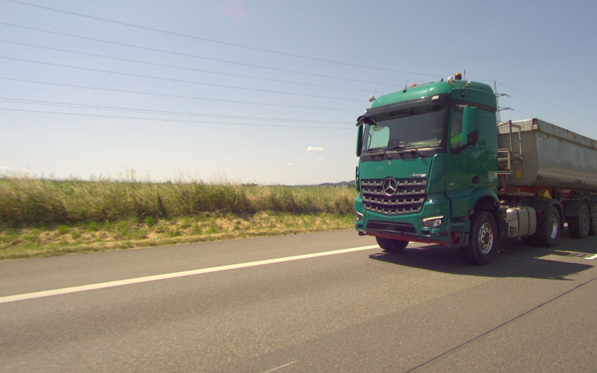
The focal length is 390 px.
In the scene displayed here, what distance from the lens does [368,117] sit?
8438 mm

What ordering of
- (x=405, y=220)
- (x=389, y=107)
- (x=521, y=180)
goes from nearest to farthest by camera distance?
(x=405, y=220) < (x=389, y=107) < (x=521, y=180)

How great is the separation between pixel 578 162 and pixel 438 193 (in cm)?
682

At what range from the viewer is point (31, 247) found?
9.93 metres

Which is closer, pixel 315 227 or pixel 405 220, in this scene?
pixel 405 220

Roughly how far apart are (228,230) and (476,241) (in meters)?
8.47

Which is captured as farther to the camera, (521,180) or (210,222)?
(210,222)

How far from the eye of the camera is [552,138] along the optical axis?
979 cm

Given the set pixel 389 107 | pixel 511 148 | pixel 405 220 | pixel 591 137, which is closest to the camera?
pixel 405 220

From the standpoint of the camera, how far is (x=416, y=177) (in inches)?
289

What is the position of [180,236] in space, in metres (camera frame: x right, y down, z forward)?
(-3.71, 1.52, 12.39)

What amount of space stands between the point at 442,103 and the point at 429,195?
5.56 feet

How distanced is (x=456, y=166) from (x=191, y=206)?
9783mm

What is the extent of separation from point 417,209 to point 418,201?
0.15 metres

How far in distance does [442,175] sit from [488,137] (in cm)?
166

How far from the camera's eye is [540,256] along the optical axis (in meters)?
8.18

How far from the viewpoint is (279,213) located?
16.0 meters

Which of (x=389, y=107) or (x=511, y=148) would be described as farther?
(x=511, y=148)

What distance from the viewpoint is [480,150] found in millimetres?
7475

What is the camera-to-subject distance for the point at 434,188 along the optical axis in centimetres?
708

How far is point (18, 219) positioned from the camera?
1099 cm

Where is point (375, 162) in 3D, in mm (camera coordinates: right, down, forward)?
(1665, -498, 8271)

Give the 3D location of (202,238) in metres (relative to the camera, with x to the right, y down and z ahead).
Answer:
(-2.69, 1.42, 11.04)
